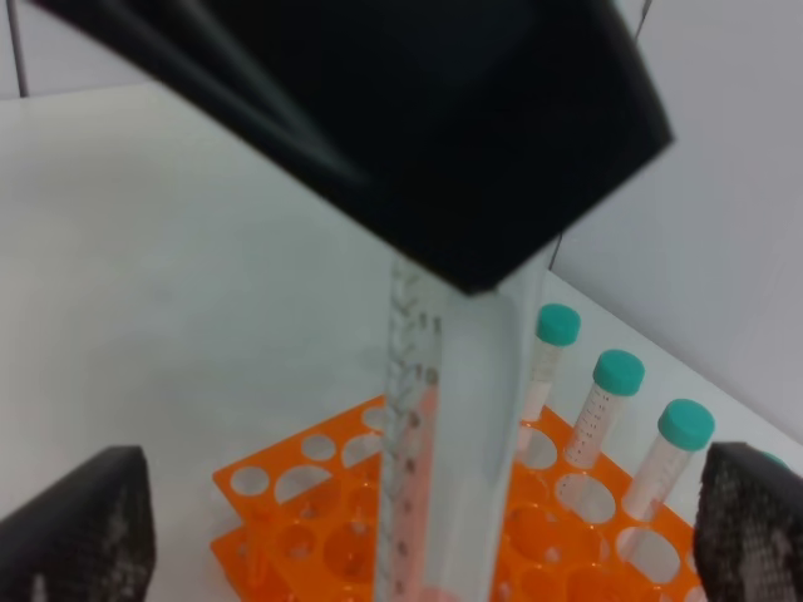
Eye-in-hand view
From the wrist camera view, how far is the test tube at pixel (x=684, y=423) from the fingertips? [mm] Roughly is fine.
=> 250 mm
